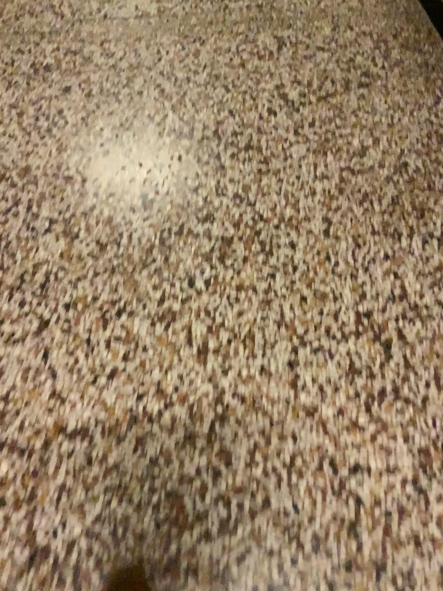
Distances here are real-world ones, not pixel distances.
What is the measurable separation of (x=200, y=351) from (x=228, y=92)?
0.96 m

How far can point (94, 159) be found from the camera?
1495mm

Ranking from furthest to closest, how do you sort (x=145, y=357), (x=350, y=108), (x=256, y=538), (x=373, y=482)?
(x=350, y=108) → (x=145, y=357) → (x=373, y=482) → (x=256, y=538)

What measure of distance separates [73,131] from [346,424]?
1186 millimetres

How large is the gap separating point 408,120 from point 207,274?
0.92 m

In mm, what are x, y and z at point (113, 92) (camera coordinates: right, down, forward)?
(-363, -666, 1658)

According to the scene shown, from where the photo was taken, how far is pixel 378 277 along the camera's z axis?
1.32 meters

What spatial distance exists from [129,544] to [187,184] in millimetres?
955

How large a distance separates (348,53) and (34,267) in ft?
4.52

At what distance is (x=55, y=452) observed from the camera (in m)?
1.06

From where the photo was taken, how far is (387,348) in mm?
1217

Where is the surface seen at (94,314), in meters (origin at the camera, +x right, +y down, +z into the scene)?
(-0.32, 0.06, 1.23)

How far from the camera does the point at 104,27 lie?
1.84m

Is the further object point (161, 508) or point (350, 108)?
point (350, 108)

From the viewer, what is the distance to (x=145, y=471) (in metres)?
1.05

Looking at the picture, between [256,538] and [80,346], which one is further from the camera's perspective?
[80,346]

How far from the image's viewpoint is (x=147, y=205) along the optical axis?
4.63ft

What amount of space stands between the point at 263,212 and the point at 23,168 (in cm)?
73

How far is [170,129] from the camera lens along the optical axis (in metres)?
1.58

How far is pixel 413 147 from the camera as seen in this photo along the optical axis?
1586mm

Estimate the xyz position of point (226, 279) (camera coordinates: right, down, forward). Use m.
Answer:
(0.01, -0.03, 1.30)

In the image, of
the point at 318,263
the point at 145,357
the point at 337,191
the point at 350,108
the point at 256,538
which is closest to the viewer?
the point at 256,538

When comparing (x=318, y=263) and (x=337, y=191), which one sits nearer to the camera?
(x=318, y=263)
